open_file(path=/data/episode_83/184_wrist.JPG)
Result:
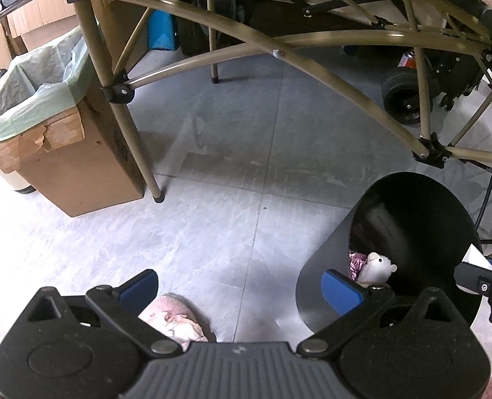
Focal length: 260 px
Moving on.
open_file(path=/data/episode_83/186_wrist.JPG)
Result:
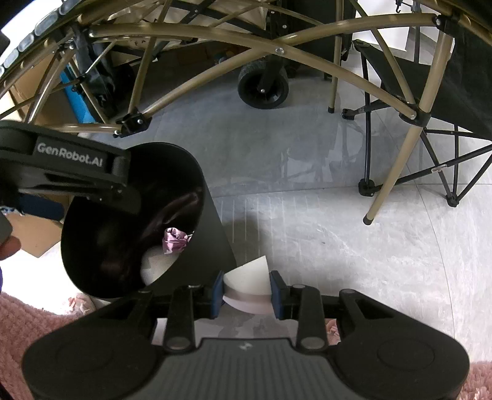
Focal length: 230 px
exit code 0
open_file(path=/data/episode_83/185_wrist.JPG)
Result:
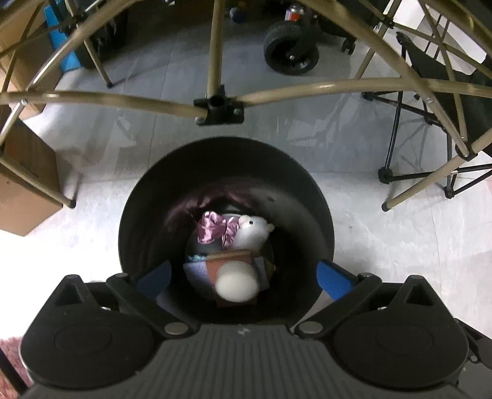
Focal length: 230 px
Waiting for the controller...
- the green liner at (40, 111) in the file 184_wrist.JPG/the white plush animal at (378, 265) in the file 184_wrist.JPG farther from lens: white plush animal
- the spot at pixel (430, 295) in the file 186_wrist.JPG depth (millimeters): 382
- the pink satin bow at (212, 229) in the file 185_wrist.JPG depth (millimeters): 433
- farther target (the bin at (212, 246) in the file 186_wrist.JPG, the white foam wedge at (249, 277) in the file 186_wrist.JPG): bin
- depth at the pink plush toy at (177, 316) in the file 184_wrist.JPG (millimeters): 375
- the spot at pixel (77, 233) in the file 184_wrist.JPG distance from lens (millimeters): 503
